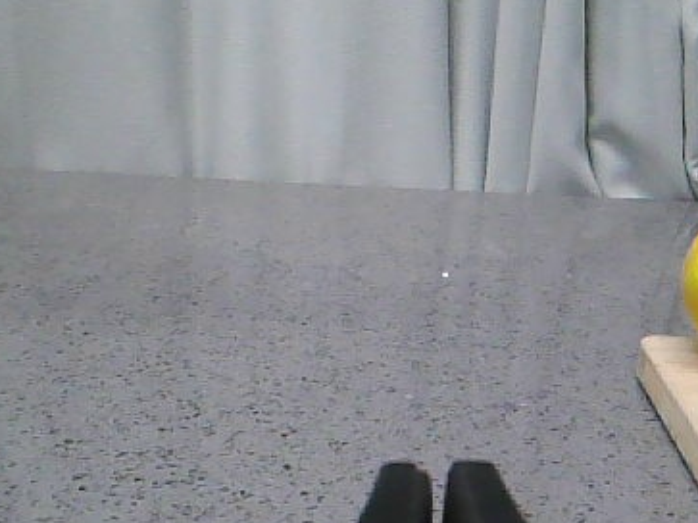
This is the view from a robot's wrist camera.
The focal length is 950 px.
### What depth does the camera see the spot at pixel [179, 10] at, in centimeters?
Depth: 71.2 centimeters.

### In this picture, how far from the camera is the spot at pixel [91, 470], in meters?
Estimated at 0.333 meters.

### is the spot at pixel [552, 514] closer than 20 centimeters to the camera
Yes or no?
No.

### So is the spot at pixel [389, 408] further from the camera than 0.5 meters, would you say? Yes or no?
No.

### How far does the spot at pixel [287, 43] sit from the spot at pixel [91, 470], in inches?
Around 17.6 inches.

